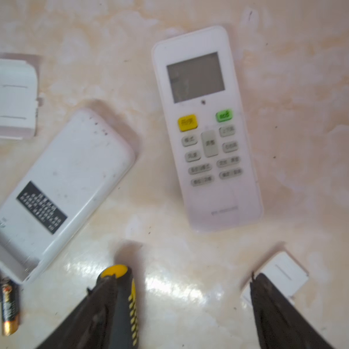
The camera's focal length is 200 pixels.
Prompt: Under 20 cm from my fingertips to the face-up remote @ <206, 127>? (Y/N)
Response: Y

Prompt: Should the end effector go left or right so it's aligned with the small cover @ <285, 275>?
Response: Should be right.

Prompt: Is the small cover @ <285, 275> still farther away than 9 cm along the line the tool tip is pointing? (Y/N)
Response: N

